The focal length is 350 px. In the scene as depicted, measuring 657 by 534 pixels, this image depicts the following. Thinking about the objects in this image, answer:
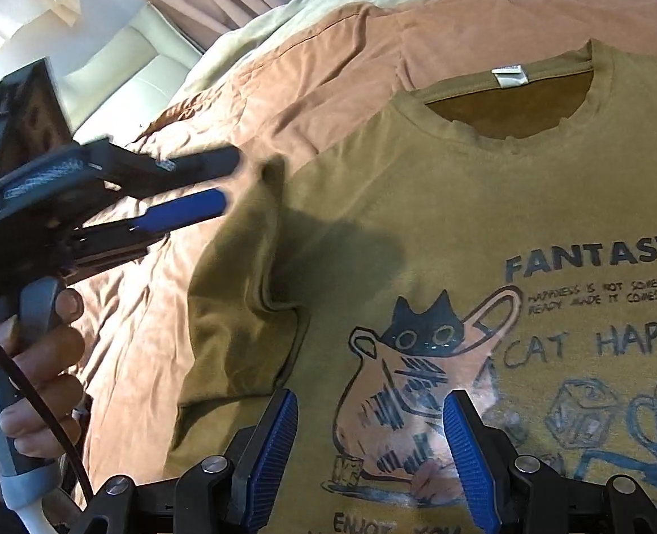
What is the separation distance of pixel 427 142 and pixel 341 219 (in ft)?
0.330

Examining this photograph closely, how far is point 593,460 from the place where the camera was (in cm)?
10.5

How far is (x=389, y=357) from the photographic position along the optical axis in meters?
0.207

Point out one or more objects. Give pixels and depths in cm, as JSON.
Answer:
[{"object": "mustard T-shirt", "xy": [544, 198], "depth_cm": 19.8}]

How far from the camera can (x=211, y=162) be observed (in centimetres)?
16.9

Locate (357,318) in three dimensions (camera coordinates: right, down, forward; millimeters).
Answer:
(19, 34, 240)

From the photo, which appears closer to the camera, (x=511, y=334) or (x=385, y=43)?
(x=511, y=334)

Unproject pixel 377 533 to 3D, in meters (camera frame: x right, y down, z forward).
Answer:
(0.023, 0.141, 0.152)

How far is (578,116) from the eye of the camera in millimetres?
212

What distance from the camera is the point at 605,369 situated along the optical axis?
125 mm

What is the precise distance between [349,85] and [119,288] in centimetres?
56.1

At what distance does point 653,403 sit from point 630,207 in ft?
0.389

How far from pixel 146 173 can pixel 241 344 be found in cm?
15.7

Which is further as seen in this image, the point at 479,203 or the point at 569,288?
the point at 479,203

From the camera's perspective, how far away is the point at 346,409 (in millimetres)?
207

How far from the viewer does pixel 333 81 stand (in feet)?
1.616

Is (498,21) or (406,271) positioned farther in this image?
(498,21)

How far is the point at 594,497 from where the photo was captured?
50 mm
